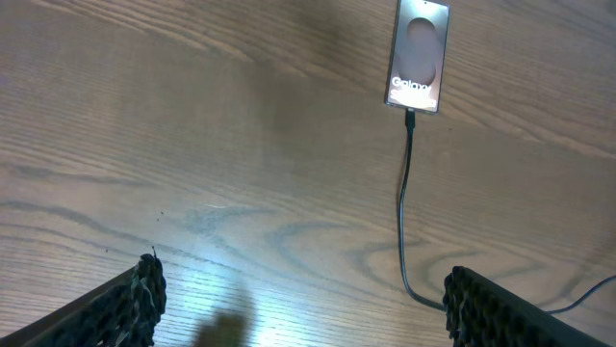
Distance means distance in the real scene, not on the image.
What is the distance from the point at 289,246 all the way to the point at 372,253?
0.369 ft

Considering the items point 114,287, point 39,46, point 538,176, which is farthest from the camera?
point 538,176

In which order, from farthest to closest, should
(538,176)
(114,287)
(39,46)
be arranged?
(538,176) > (39,46) > (114,287)

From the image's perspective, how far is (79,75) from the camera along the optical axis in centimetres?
37.1

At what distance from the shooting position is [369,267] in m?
0.414

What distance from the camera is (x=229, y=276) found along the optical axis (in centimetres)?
38.4

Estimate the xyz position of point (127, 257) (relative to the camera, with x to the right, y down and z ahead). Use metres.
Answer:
(-0.216, 0.099, 0.367)

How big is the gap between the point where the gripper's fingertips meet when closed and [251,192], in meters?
0.309

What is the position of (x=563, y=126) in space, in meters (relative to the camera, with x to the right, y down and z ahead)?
(0.392, -0.073, 0.479)

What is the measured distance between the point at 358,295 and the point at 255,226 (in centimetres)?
16.2

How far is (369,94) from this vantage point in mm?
429

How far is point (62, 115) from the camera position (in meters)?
0.365

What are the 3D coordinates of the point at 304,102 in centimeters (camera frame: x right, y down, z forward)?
(-0.8, -9.4, 41.4)

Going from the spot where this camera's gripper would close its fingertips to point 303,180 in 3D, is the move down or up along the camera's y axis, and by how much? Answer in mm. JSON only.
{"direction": "up", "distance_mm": 25}

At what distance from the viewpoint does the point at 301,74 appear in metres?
0.416

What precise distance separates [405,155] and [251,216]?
223mm

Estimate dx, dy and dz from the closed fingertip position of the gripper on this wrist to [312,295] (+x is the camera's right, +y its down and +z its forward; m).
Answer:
(0.003, 0.121, 0.304)

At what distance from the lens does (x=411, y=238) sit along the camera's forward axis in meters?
0.426

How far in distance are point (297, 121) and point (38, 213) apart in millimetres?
321

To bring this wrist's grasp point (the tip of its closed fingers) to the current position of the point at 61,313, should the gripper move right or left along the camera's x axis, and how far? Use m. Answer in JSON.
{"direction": "left", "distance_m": 0.052}

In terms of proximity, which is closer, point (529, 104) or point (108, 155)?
point (108, 155)

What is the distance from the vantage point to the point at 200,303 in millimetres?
377

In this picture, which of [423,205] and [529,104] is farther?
[529,104]

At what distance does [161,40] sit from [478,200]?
18.86 inches

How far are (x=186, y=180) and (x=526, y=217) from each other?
479 millimetres

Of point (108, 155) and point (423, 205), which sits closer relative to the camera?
point (108, 155)

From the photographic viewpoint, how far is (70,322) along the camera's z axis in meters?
0.064
